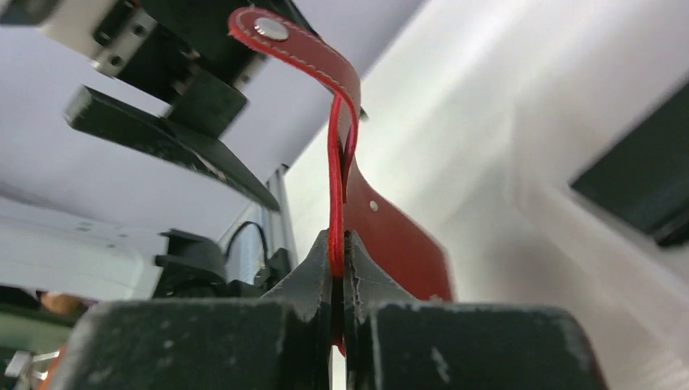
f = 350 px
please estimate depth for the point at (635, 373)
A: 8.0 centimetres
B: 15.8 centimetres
B
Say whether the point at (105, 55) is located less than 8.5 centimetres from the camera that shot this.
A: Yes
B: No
B
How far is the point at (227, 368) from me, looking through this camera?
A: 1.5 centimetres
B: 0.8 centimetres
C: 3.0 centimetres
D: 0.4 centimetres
C
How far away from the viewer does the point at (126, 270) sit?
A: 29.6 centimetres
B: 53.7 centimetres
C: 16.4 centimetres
A
